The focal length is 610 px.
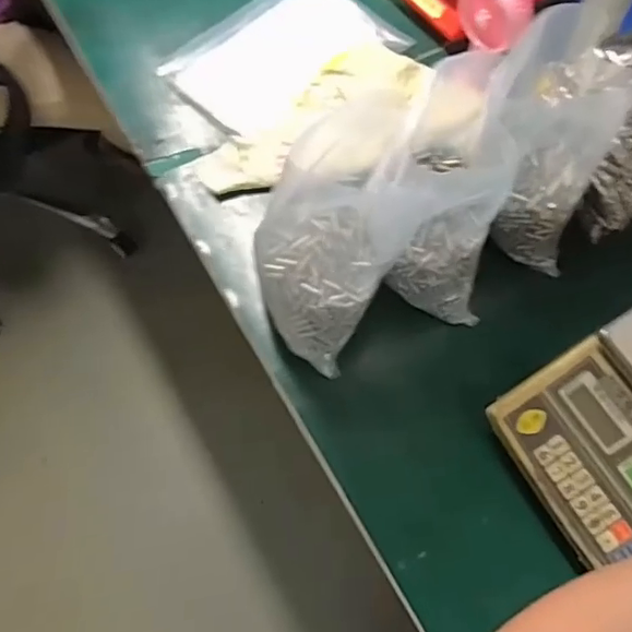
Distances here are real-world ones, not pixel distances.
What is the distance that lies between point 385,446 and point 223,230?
0.949ft

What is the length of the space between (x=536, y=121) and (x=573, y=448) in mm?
295

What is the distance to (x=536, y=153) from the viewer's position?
1.818ft

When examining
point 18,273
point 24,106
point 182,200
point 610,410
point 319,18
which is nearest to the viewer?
point 610,410

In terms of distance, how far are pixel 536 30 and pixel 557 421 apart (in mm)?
331

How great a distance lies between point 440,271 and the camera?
0.543 meters

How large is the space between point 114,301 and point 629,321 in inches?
52.26

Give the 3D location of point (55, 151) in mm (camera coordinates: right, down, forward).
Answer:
(-566, -369, 1413)

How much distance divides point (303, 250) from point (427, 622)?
325 millimetres

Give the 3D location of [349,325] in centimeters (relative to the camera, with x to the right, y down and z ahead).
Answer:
(3.4, 0.8, 56.3)

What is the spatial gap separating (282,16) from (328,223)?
0.341m

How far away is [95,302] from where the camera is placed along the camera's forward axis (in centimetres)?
156.6

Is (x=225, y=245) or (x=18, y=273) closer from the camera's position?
(x=225, y=245)

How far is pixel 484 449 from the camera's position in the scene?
0.547m

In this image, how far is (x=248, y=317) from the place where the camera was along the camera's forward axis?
2.020ft

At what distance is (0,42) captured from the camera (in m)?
0.977

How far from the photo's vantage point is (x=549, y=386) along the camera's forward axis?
20.08 inches

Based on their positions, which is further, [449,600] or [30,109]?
[30,109]

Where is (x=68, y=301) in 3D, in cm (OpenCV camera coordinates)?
(-58.0, -3.9, 154.6)

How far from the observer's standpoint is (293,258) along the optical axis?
534 mm

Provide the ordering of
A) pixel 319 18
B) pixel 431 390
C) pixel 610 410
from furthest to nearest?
pixel 319 18
pixel 431 390
pixel 610 410

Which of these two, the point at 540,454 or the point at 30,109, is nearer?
the point at 540,454

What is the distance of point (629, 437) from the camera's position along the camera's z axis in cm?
47.6
